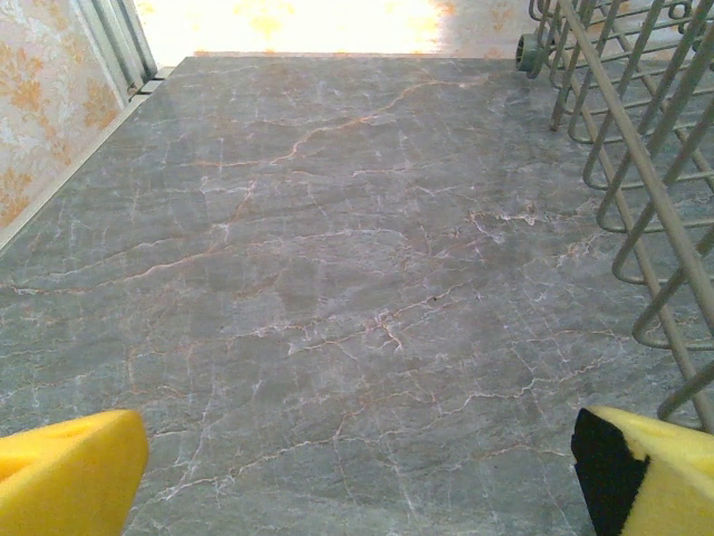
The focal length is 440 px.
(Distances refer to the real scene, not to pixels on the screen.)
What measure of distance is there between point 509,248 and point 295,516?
6.39 inches

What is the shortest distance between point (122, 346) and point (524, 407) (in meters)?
0.179

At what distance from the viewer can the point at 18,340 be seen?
208mm

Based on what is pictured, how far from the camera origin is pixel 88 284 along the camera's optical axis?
0.230 m

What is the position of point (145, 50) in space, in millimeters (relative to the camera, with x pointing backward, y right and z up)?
(-440, -209, 221)

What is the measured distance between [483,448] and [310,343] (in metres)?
0.084

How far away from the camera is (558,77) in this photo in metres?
0.347

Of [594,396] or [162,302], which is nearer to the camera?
[594,396]

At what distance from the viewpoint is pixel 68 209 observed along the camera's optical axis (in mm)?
275

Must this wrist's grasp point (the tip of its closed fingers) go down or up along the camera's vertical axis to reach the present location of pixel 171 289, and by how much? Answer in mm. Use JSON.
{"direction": "up", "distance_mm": 24}

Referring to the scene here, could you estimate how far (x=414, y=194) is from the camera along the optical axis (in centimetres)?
26.5

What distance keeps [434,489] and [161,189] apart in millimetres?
238

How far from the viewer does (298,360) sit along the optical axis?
0.634 feet

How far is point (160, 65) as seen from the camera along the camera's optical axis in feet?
1.488

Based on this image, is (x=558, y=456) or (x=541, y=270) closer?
(x=558, y=456)

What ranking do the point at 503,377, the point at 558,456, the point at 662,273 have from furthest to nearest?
the point at 662,273, the point at 503,377, the point at 558,456

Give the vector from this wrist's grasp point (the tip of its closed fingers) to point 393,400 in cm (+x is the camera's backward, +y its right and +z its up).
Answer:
(-8.5, 1.6, -1.9)

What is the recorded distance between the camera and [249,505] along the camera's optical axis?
0.154m

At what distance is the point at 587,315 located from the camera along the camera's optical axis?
201 millimetres

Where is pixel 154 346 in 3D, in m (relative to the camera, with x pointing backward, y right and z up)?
(-0.202, -0.091, -0.036)

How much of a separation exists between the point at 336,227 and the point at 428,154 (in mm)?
91

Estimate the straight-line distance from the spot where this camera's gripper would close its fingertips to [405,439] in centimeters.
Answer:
8.2

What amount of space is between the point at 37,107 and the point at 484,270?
1.231 feet

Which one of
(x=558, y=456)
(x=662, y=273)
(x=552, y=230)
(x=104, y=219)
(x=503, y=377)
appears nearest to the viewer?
(x=558, y=456)

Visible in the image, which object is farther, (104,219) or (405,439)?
(104,219)

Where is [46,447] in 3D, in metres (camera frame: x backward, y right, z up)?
(-0.075, -0.053, -0.031)

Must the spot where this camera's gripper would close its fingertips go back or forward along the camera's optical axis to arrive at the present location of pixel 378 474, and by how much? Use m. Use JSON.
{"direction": "forward", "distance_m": 0.066}
